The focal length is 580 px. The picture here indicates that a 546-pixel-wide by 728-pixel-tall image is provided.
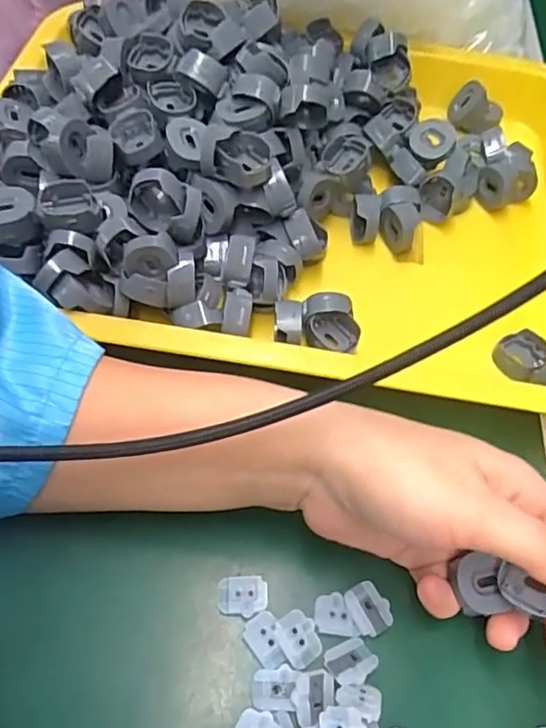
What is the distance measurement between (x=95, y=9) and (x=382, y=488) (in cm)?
35.3

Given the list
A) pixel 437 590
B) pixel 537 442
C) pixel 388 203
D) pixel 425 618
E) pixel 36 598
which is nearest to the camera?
pixel 437 590

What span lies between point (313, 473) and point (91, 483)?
8.9cm

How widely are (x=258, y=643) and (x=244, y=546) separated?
0.053 meters

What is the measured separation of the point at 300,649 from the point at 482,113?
382mm

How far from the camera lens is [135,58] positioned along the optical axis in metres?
0.361

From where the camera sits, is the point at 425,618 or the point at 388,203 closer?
the point at 425,618

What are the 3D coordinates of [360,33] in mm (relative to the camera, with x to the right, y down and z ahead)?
(58, -215, 415)

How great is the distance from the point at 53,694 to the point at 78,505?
0.108 metres

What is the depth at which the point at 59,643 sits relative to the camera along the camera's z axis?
269 millimetres

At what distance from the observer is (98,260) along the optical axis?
0.987 ft

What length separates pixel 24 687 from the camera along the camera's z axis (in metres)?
0.262

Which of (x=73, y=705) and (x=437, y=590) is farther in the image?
(x=73, y=705)

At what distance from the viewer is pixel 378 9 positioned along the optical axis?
41.5 centimetres

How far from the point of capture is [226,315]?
0.299 meters

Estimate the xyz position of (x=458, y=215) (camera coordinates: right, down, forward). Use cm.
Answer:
(12.0, -9.3, 38.7)

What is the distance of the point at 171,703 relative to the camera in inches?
10.85

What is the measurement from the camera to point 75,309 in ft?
0.938

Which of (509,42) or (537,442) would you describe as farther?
(509,42)

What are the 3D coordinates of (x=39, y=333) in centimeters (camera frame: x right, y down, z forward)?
(-9.5, -1.1, 23.9)

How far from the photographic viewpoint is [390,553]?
0.241 meters

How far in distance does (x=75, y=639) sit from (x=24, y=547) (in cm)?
5.5

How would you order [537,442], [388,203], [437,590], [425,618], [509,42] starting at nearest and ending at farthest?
1. [437,590]
2. [425,618]
3. [537,442]
4. [388,203]
5. [509,42]
